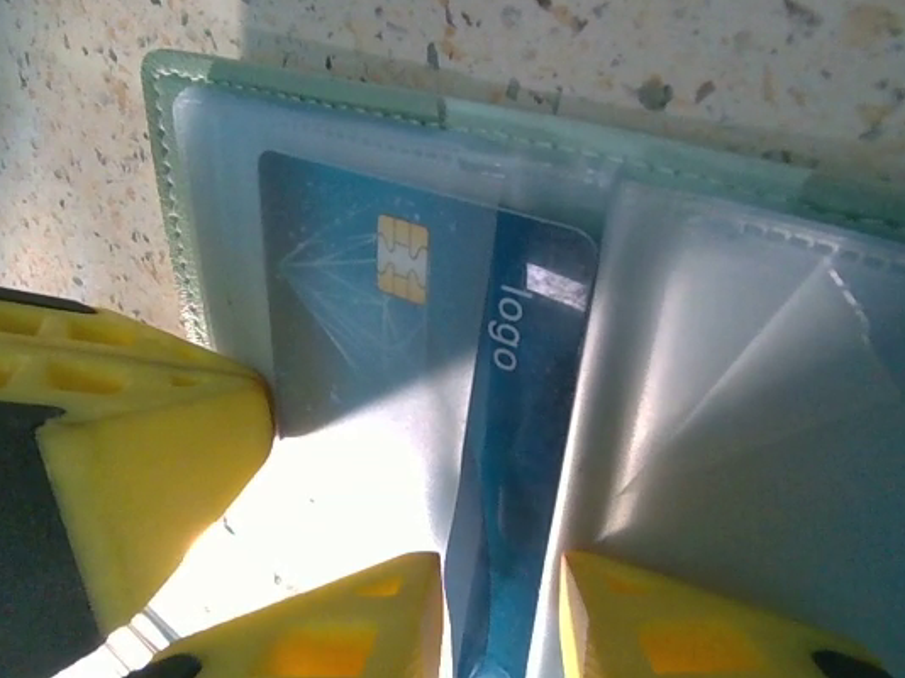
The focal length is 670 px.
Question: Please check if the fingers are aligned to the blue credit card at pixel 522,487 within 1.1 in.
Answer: yes

